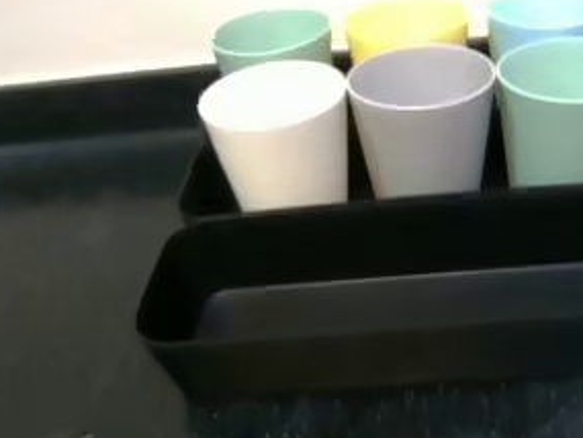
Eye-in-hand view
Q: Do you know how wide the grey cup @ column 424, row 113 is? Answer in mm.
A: Best guess: 65mm.
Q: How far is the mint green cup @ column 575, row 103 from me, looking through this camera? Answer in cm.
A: 28.9cm or so.
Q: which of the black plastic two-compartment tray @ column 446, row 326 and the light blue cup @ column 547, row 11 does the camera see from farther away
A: It would be the light blue cup.
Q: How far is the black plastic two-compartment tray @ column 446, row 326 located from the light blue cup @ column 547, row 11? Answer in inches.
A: 9.7in
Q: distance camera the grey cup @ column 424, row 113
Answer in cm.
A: 30.1cm, roughly.
